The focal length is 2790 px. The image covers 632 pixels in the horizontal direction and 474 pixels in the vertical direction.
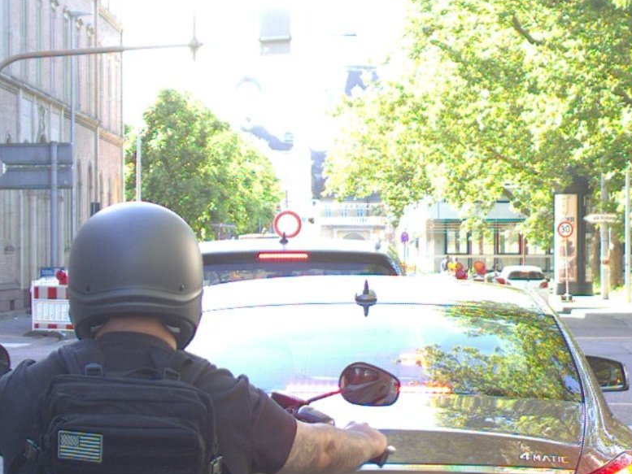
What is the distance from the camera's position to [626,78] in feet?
241

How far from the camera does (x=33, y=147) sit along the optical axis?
213 ft

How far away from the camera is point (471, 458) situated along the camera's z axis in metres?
7.97

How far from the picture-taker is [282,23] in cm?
5185

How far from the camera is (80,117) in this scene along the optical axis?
260 ft

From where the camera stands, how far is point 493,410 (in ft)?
26.5

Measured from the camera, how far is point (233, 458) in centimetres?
500

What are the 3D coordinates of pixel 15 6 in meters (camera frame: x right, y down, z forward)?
(-7.16, -5.47, 66.89)

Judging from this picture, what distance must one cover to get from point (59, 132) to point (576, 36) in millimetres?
13874

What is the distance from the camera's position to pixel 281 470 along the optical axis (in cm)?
518

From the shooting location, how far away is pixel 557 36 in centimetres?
7659

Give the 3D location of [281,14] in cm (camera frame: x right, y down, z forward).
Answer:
(-63, -411, 5184)

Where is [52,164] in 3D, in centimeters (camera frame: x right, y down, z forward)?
(-612, -166, 6498)
